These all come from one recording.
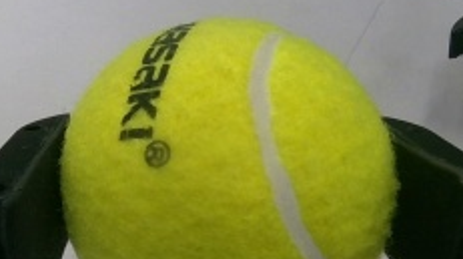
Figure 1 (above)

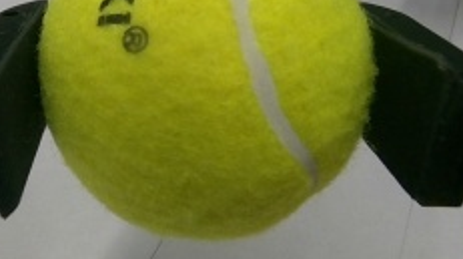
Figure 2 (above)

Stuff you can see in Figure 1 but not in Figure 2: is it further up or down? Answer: up
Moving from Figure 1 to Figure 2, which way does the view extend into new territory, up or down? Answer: down
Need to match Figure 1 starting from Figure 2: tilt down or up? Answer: up
